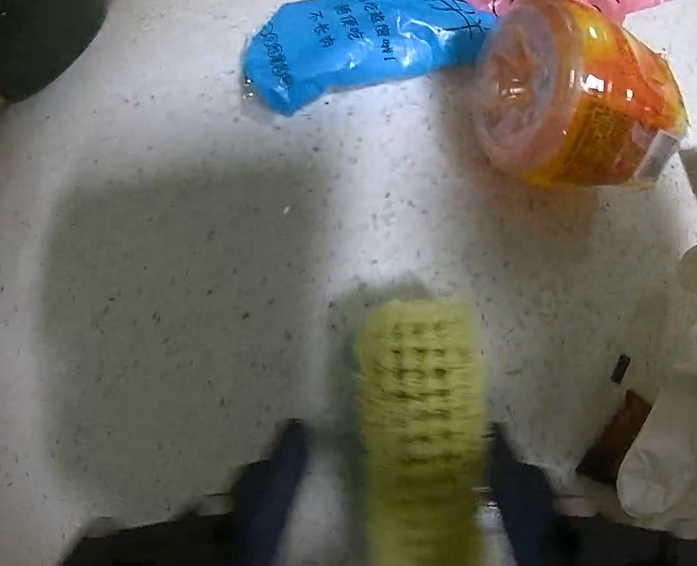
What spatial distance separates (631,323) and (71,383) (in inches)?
8.16

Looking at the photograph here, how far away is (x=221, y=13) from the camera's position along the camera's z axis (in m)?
0.14

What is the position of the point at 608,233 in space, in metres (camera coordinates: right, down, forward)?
(0.096, -0.021, 0.126)

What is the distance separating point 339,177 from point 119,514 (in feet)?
0.47

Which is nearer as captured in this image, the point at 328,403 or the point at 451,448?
the point at 451,448

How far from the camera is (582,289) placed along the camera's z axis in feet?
0.40

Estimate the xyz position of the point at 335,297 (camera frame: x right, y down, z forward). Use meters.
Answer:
(-0.004, 0.004, 0.122)

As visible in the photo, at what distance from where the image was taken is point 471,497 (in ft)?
0.30

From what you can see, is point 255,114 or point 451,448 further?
point 255,114

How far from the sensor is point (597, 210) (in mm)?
128

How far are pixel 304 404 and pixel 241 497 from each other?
1.82 inches

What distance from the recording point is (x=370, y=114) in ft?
0.44

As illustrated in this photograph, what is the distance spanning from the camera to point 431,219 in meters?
0.13

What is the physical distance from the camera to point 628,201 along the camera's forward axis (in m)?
0.13

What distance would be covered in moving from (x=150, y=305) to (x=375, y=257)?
76 mm

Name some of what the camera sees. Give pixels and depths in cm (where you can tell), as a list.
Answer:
- yellow-bristled scrub brush [418, 441]: 9.4 cm
- small brown sachet [614, 441]: 11.2 cm
- orange plastic jar [582, 95]
- blue packet [359, 42]

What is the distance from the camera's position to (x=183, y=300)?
0.400 feet
